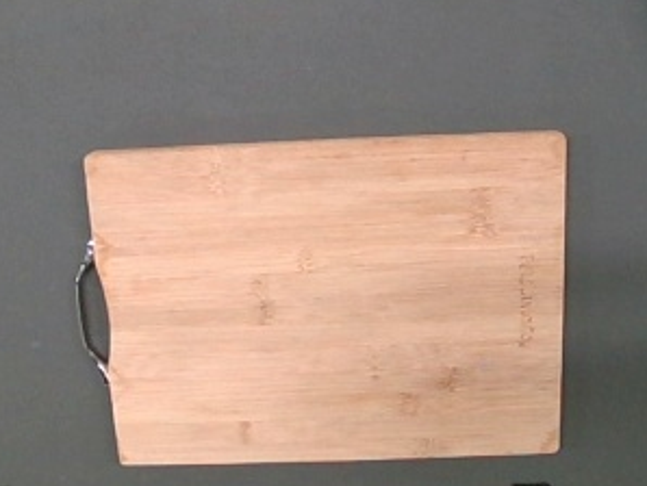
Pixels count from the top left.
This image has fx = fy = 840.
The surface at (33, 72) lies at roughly 22.7 inches from the camera.
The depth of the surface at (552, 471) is 25.4 inches.
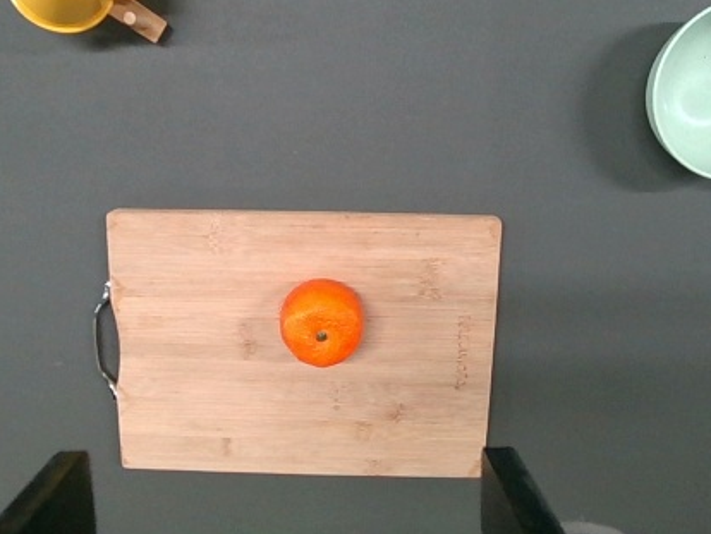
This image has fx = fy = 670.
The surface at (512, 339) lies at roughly 23.4 inches from the camera.
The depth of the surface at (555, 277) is 22.9 inches.
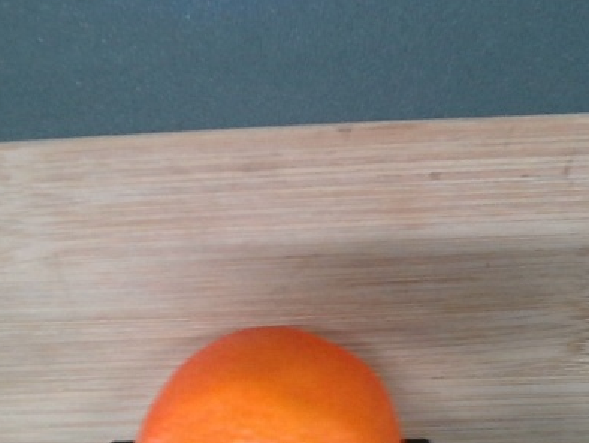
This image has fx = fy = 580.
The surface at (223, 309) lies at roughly 6.6 inches from the camera.
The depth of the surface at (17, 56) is 6.8 inches.
